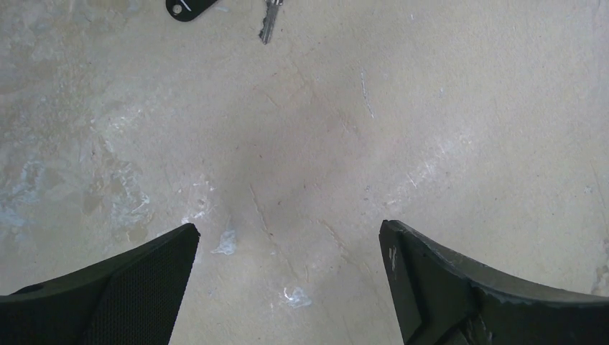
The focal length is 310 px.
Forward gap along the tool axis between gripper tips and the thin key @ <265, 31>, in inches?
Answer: The approach-axis offset between the TCP and the thin key @ <265, 31> is 5.3 in.
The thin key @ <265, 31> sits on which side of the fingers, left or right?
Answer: Relative to my fingers, the thin key @ <265, 31> is on my left.
